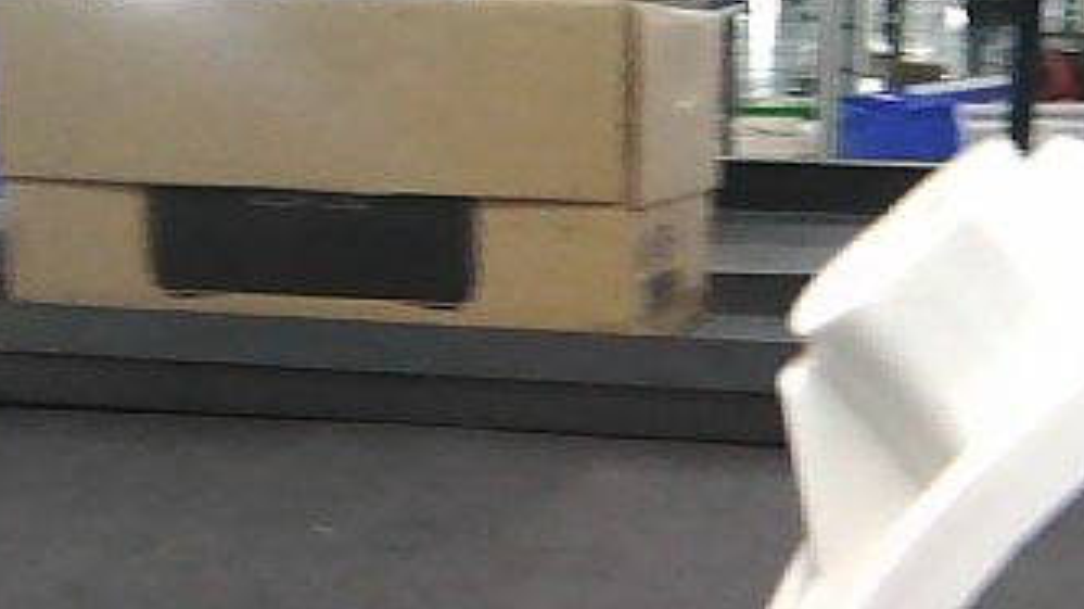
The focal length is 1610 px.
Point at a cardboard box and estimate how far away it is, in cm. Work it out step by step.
Position in the image: (542, 265)
Edge pixels: (7, 248), (704, 263)
Apparent size = √((704 - 7)² + (263 - 248)²) = 697 px
Physical size ≈ 49.1 cm
Depth = focal length · physical size / apparent size = 1610 · 49.1 / 697 = 113.4 cm
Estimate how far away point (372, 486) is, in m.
1.031
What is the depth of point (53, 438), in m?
1.119
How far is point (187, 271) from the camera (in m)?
1.132
